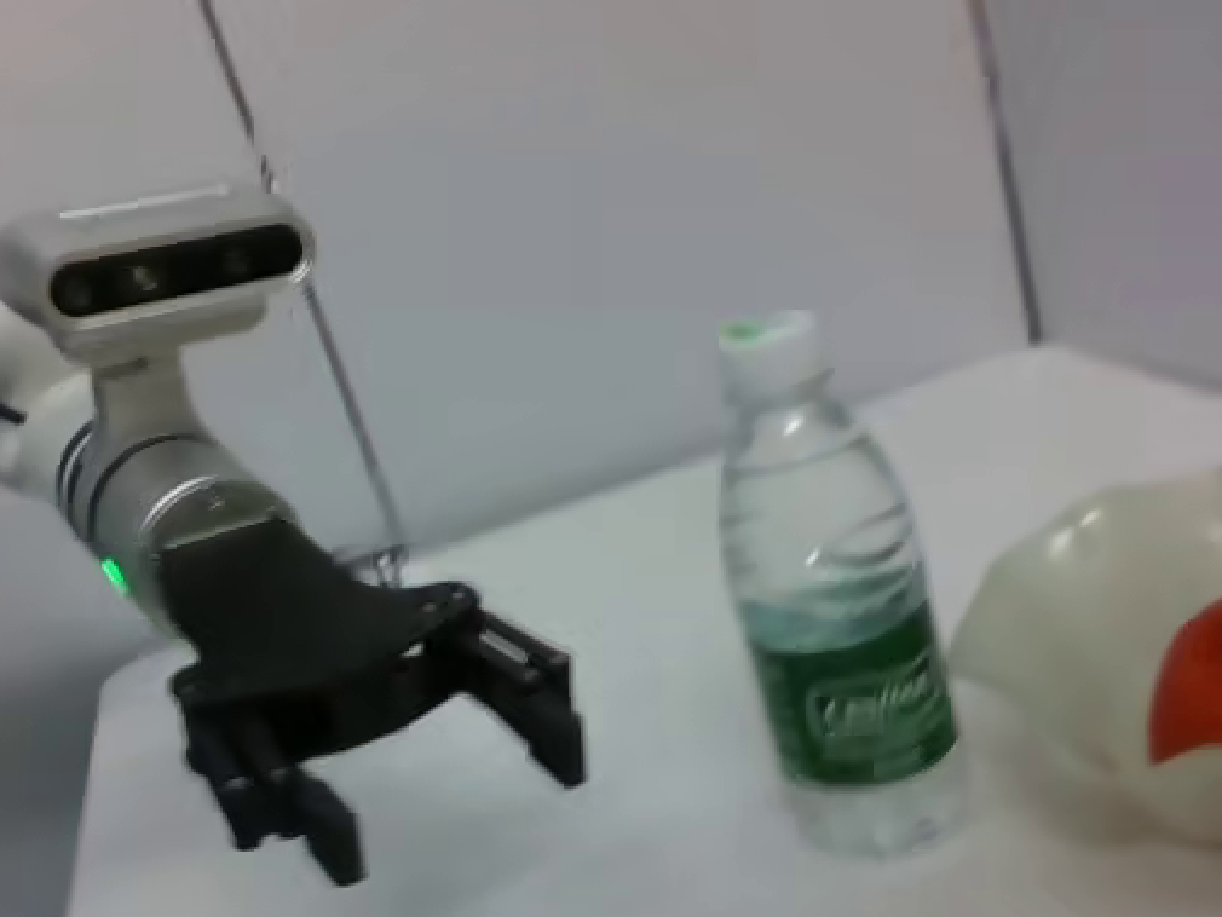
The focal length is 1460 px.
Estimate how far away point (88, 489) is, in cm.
47.4
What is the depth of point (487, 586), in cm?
80.1
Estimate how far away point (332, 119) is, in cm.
79.8
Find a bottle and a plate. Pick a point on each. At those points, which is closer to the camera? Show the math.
Bottle: at (845, 618), depth ≈ 44.6 cm
Plate: at (1075, 681), depth ≈ 49.9 cm
Compare the depths: 44.6 < 49.9
Answer: bottle
